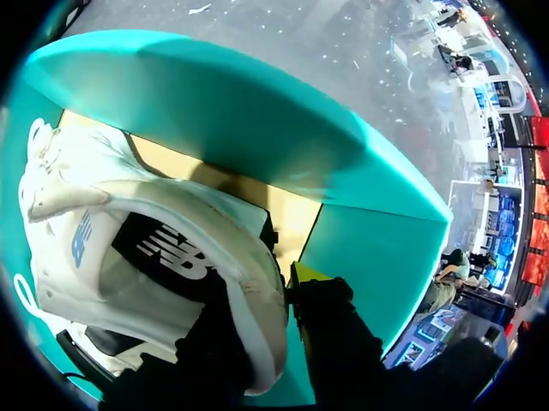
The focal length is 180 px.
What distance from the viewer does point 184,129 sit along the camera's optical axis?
0.075 m

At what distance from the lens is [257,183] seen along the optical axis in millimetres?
166

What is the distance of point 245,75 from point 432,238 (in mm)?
109

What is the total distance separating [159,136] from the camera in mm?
104

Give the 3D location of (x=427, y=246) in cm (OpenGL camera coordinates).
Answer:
(8.1, -2.7, -7.2)

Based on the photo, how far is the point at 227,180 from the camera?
6.23 inches

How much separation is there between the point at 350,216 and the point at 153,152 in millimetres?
182

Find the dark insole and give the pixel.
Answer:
(164, 248)

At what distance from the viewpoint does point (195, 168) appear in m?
0.148

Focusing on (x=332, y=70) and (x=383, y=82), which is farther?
(x=383, y=82)

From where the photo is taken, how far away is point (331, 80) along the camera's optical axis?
0.627ft

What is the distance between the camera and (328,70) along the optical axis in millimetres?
189

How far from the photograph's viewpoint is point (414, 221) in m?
0.086

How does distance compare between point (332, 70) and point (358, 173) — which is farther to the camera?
point (332, 70)

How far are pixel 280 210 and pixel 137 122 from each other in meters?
0.144

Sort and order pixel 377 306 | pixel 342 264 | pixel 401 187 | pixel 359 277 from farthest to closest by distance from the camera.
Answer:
pixel 342 264 > pixel 359 277 > pixel 377 306 > pixel 401 187

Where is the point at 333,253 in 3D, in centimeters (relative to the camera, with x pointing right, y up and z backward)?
(4.7, -4.9, -14.7)

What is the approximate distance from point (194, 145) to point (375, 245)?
0.447 feet
